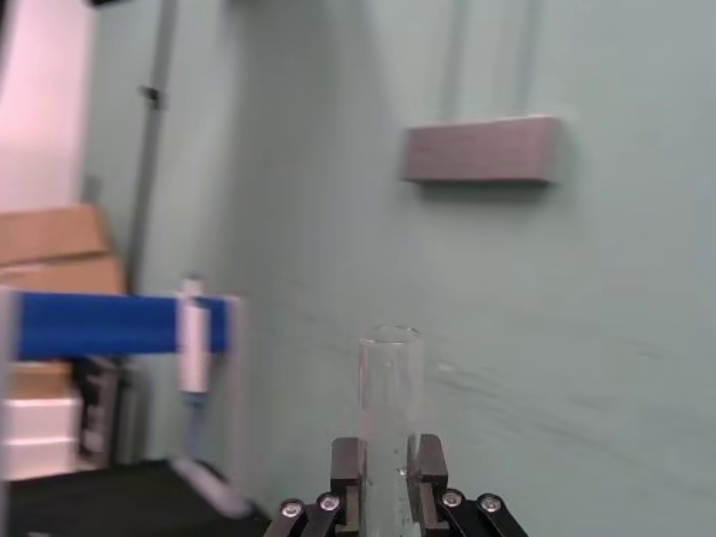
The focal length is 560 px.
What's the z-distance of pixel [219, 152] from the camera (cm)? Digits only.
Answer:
147.8
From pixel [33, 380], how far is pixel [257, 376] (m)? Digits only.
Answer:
0.801
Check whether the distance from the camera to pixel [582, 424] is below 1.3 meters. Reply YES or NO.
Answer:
YES.
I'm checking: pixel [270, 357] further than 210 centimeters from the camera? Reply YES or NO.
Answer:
NO.
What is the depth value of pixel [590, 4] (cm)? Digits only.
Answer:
73.9
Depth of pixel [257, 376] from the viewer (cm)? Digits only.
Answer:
127.5
